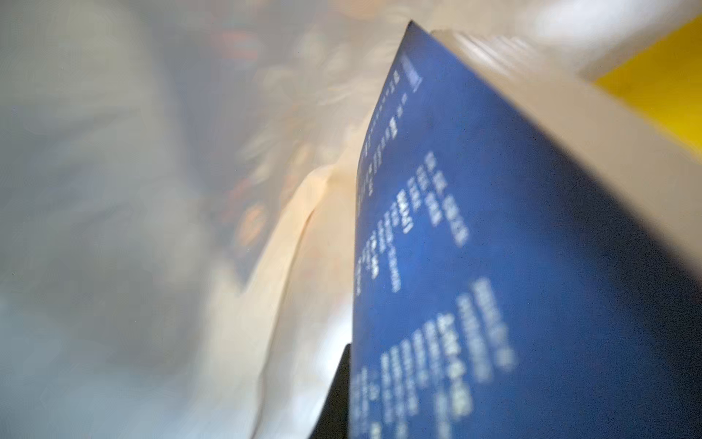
What distance is the surface at [395, 387] from the camera at? Give it in cm. Roughly is fine. Leave out the unit.

5

depth of the surface at [376, 387]
Give it in cm. Roughly is fine. Leave out the unit.

6

depth of the surface at [358, 267]
Give it in cm. Roughly is fine. Leave out the unit.

8

i need the depth for the surface at [383, 400]
Give it in cm. Roughly is fine. Leave out the unit.

6

What's the spatial distance between the surface at [376, 387] and the surface at [358, 267]? Give it in cm. Roughly is fine. Leave out the unit.

3

distance from camera to the surface at [356, 368]? Give it in cm. Roughly is fine. Leave out the unit.

7

